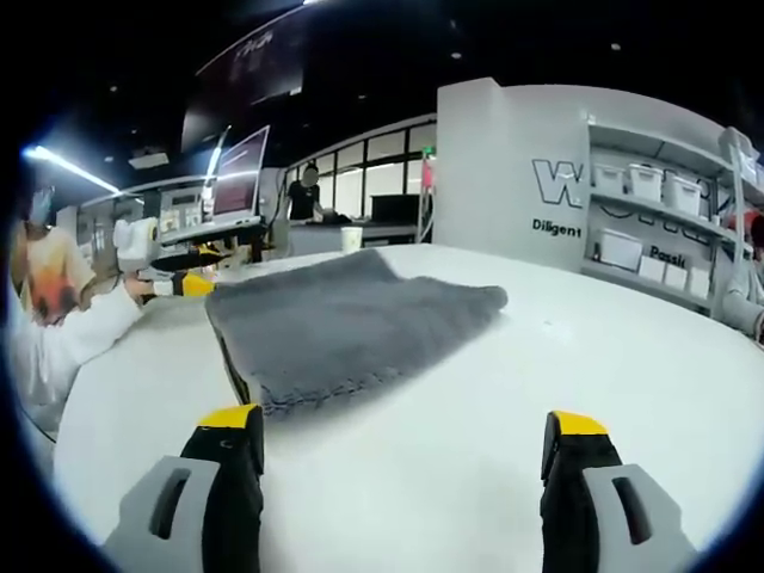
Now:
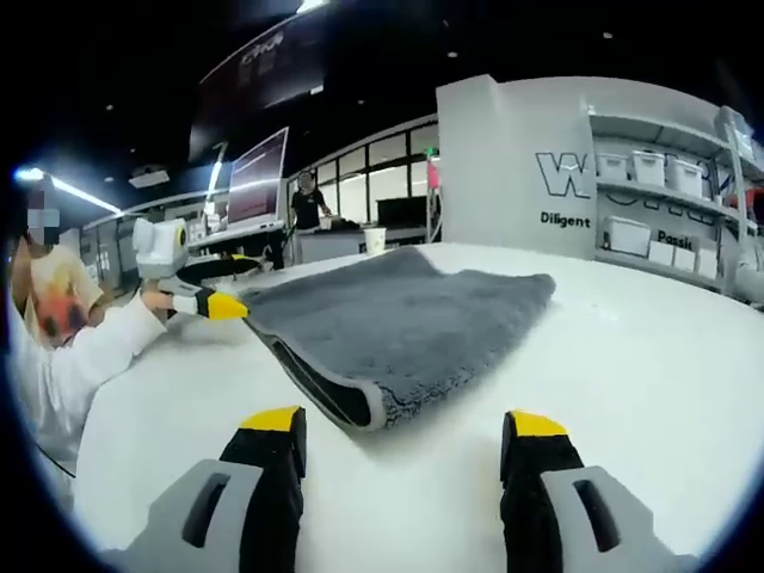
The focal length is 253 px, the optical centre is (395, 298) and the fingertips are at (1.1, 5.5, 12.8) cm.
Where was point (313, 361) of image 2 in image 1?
[237, 358]
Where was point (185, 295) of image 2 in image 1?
[164, 280]
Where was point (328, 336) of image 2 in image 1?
[271, 335]
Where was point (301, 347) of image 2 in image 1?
[235, 346]
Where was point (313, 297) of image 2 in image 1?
[271, 295]
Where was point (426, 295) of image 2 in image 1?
[374, 300]
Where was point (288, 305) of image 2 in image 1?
[246, 301]
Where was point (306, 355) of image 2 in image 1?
[235, 352]
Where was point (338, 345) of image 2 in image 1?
[277, 345]
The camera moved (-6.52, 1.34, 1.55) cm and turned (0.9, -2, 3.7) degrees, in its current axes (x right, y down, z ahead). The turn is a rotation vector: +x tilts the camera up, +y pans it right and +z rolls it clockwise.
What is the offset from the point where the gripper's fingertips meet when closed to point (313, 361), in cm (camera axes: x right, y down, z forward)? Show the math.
Match in image 1: (237, 358)
Lens distortion: too large to triangulate
Estimated depth ~ 16.8 cm
Right of the camera ~ -5.8 cm
Down from the camera ~ 4.4 cm
Offset = (right, down, depth) - fingertips = (-5.8, 4.4, 16.8) - (1.1, 5.5, 12.8) = (-6.9, -1.1, 4.0) cm
Between the fingers? no
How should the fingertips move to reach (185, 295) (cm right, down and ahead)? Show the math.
Match in image 1: (164, 280)
Lens distortion: too large to triangulate
Estimated depth ~ 20.2 cm
Right of the camera ~ -22.4 cm
Down from the camera ~ -0.3 cm
Offset = (right, down, depth) - fingertips = (-22.4, -0.3, 20.2) - (1.1, 5.5, 12.8) = (-23.5, -5.8, 7.4) cm
Between the fingers? no
